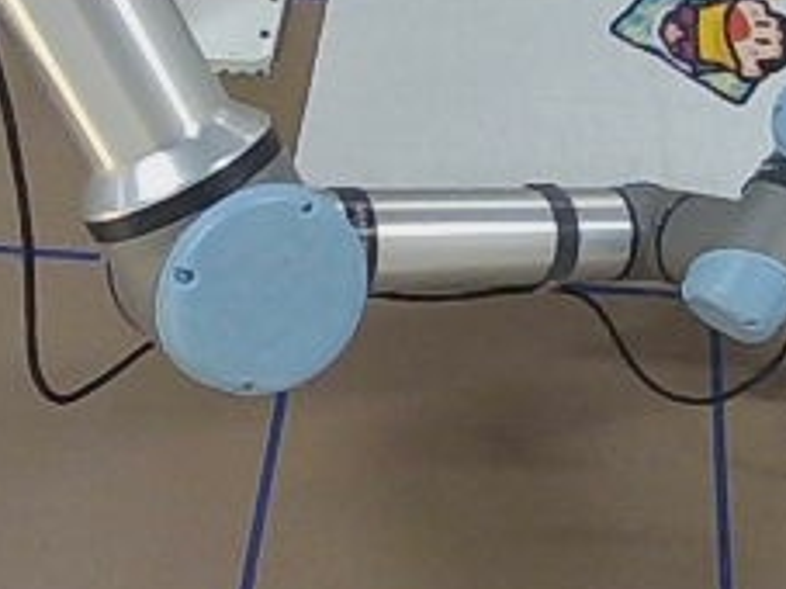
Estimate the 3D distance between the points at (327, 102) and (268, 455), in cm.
43.1
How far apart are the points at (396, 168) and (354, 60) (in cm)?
16.7
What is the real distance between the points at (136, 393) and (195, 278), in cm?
55.8
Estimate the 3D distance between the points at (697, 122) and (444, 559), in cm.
56.4
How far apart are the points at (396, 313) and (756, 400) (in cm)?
34.6
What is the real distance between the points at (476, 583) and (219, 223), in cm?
51.3
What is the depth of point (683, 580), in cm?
106.9
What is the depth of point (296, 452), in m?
1.141
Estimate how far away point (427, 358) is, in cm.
119.4
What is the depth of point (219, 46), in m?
1.417
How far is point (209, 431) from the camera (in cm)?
115.2
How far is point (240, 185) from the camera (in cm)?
66.4
